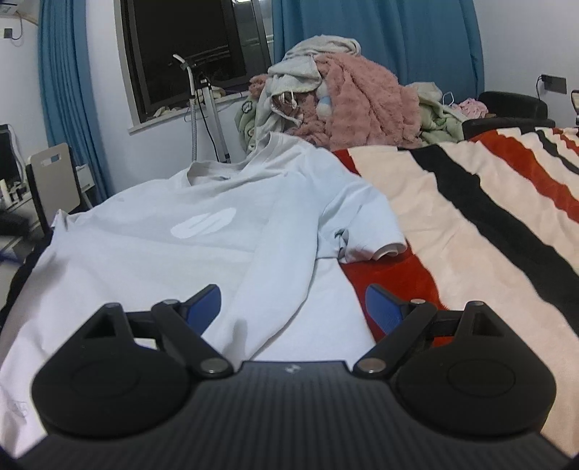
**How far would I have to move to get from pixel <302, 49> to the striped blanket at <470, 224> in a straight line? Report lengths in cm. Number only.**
116.3

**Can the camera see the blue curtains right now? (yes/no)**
yes

